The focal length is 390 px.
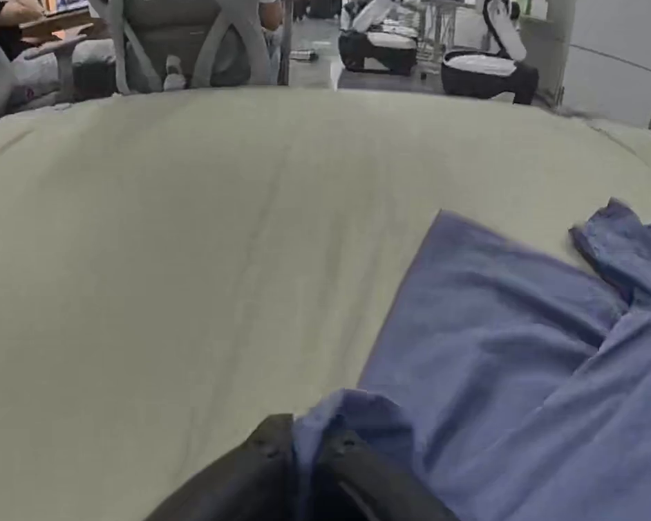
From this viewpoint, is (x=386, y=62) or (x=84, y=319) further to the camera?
(x=386, y=62)

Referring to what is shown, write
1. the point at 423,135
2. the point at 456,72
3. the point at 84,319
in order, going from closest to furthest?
the point at 84,319 < the point at 423,135 < the point at 456,72

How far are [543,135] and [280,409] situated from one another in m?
0.716

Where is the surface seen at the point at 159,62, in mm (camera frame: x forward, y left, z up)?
(849, 411, 498)

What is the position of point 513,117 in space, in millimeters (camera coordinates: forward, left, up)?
(748, -406, 301)

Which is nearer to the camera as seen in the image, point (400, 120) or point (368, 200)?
point (368, 200)

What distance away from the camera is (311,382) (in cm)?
24.3

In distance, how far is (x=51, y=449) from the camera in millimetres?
186

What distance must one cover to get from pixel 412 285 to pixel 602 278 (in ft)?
0.664

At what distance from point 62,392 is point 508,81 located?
2.880 meters

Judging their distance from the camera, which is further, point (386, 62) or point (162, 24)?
point (386, 62)

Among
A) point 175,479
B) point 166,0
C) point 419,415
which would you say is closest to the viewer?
point 175,479

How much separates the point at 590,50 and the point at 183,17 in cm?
287.9

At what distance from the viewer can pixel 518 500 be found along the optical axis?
17.7 cm

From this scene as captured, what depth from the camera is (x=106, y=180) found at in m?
0.464

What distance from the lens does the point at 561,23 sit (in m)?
2.293

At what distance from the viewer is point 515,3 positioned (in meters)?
2.223

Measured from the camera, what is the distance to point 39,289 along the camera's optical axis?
11.64 inches

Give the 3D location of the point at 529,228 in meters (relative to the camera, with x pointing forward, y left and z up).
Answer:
(0.398, -0.225, 0.034)

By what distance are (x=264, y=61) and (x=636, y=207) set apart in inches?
37.02

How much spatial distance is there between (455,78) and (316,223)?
8.488ft

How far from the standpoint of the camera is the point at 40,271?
12.43 inches

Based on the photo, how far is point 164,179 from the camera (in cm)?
46.4
